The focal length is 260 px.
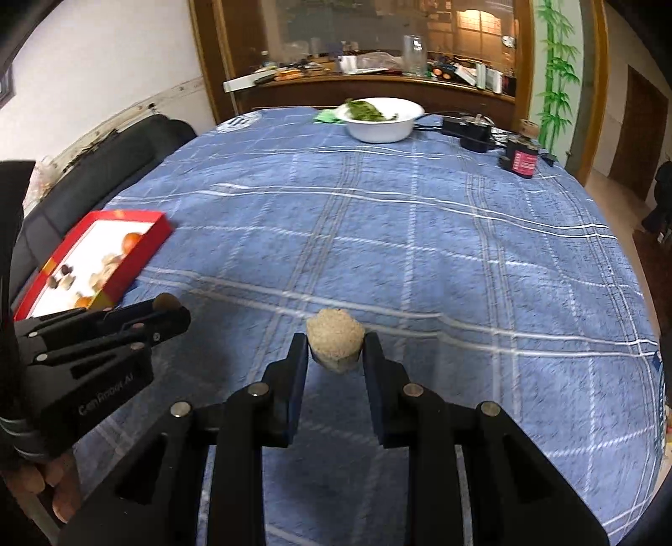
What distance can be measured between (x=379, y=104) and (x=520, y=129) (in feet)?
0.859

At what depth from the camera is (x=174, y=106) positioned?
1072 mm

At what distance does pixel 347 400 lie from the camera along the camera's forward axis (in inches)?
5.33

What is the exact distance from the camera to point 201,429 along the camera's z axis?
0.060 meters

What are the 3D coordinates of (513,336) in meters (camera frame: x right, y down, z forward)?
(0.126, 0.041, 0.145)

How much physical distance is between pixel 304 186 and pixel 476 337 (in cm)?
24.8

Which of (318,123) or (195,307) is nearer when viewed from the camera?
(195,307)

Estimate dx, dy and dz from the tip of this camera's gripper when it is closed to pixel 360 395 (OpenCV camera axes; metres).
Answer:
(0.014, 0.031, 0.007)

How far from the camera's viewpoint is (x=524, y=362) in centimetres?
13.0

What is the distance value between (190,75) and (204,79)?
0.807 ft

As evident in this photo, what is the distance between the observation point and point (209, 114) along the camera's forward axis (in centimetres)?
128.0

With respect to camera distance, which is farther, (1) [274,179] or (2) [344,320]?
(1) [274,179]

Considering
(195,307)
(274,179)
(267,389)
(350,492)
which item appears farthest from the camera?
(274,179)

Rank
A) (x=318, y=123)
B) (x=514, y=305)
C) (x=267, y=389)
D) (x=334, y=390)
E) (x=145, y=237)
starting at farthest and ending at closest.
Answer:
(x=318, y=123), (x=145, y=237), (x=514, y=305), (x=334, y=390), (x=267, y=389)

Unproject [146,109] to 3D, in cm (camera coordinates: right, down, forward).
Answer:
(-101.9, -91.9, 91.1)

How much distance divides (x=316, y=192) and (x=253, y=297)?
151mm

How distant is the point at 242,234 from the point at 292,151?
0.219 m

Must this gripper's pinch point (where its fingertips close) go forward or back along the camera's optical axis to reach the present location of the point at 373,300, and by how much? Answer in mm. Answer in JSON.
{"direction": "forward", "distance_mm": 51}

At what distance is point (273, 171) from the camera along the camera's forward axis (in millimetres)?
322

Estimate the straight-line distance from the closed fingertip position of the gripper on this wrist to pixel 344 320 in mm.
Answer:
21

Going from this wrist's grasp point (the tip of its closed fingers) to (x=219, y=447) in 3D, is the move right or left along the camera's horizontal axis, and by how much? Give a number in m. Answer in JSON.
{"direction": "left", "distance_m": 0.030}

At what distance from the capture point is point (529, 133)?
0.806 ft

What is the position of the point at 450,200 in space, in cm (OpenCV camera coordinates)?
(12.9, -8.4, 25.6)

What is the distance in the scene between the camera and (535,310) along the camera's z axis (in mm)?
154

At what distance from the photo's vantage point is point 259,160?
13.10 inches

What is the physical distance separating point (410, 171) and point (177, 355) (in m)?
0.317

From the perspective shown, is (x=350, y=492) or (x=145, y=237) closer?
(x=350, y=492)
